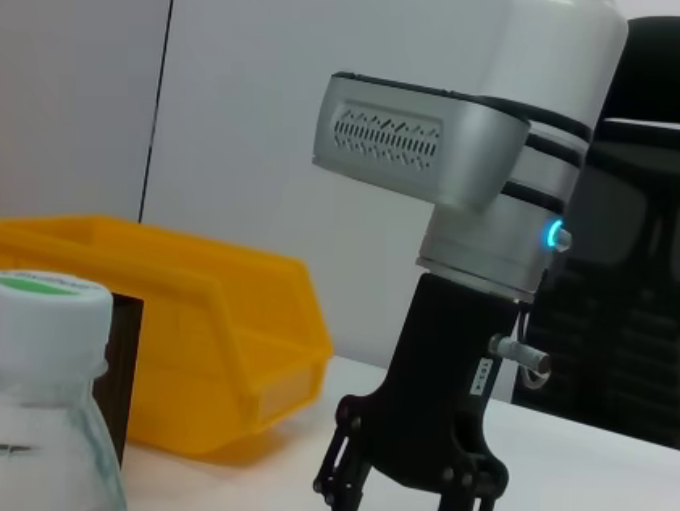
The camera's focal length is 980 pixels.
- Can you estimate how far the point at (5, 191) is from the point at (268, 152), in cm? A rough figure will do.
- 28 centimetres
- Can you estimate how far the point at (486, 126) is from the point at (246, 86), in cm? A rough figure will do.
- 60 centimetres
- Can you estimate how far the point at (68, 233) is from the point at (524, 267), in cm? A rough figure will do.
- 41 centimetres
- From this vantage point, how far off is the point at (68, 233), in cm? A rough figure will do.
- 72 centimetres
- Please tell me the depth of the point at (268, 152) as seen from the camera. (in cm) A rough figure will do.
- 96 centimetres
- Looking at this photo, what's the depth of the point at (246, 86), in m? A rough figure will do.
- 0.96 metres
